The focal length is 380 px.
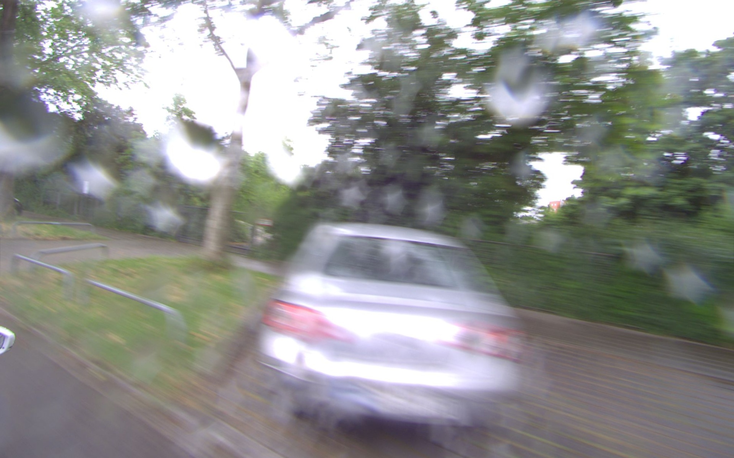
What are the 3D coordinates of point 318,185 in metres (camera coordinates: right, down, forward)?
(-1.49, -1.52, 11.12)

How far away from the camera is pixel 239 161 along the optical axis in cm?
741

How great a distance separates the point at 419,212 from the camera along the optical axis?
9114 mm

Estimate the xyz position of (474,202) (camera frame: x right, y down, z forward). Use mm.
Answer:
(2433, -824, 8638)

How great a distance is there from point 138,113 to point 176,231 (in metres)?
11.2

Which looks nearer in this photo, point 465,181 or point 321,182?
point 465,181

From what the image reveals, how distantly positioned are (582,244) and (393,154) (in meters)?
4.28

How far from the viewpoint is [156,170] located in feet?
47.7

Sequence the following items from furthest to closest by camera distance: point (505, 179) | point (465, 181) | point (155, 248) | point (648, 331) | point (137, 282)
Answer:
point (155, 248), point (465, 181), point (505, 179), point (648, 331), point (137, 282)

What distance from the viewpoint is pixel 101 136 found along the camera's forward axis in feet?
61.2

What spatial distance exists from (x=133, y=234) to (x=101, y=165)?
205 inches

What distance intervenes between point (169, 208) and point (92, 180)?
8766 millimetres

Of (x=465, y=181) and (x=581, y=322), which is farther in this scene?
(x=465, y=181)

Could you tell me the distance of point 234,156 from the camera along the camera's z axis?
7.31 meters

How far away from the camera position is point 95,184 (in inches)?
784

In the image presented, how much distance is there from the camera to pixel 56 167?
904 inches

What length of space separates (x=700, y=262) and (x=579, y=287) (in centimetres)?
188

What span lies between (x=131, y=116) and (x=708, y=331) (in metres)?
24.9

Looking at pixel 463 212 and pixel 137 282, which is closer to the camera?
pixel 137 282

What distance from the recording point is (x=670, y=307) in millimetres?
6640

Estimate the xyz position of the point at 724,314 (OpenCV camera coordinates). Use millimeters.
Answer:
(5856, 1193, 6214)

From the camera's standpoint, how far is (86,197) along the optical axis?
64.9ft

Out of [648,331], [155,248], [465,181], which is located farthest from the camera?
[155,248]
